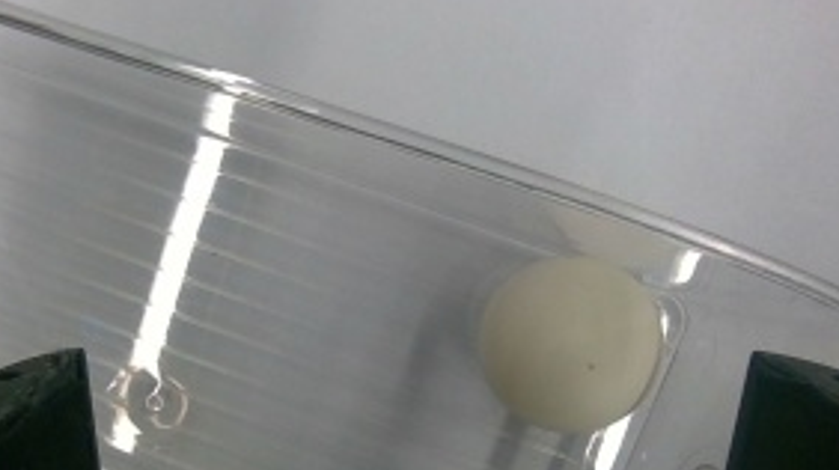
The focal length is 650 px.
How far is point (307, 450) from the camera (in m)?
0.190
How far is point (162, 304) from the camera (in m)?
0.188
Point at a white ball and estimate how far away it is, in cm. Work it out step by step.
Position in the image: (569, 322)
Opposite edges: (480, 345), (659, 345)
Size in pixels = 659 - 480 = 179 px
Physical size ≈ 4.2 cm
Depth = focal length · physical size / size in pixels = 650 · 4.2 / 179 = 15.3 cm
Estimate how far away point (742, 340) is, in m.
0.173
